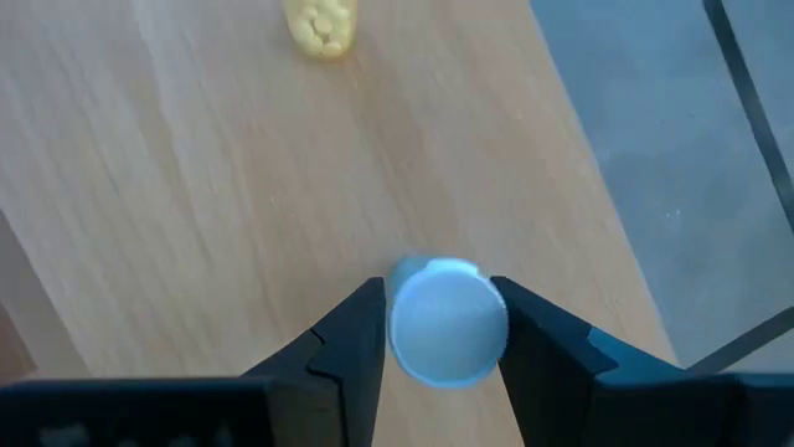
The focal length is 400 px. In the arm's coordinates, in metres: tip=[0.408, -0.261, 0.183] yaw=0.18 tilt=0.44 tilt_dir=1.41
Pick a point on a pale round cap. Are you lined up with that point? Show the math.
Pale round cap: at (448, 319)
Going straight down, the gripper lands at: (444, 292)
Gap right in the image ≈ -0.006 m
Gap up in the image ≈ -0.003 m
Image right, in the arm's axes = (cos(yaw), sin(yaw)) = (cos(0.18), sin(0.18)) = (0.984, 0.179)
Image up, in the arm's axes = (-sin(yaw), cos(yaw)) = (-0.179, 0.984)
Move = gap right × image right + gap up × image up = -0.006 × (0.984, 0.179) + (-0.003) × (-0.179, 0.984) = (-0.005, -0.004) m
Target = tip + move = (0.408, -0.261) + (-0.005, -0.004) = (0.403, -0.265) m
Length of the move = √((-0.005)² + (-0.004)²) = 0.006 m
Lined up (within 0.02 m)? 0.006 < 0.02, so yes
